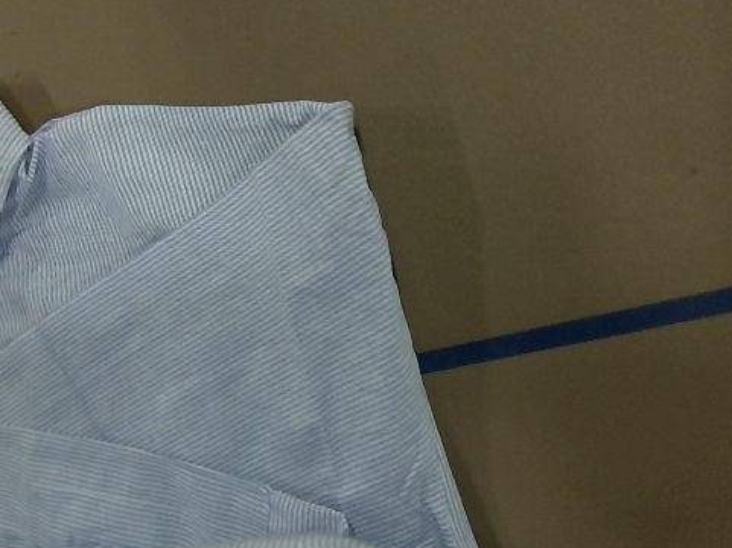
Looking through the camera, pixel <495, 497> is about 31.4 cm away.
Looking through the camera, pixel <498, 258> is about 29.9 cm away.
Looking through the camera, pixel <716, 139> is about 27.2 cm away.
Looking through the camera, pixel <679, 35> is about 27.0 cm away.
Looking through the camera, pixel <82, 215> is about 34.2 cm away.
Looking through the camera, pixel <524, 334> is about 30.1 cm away.
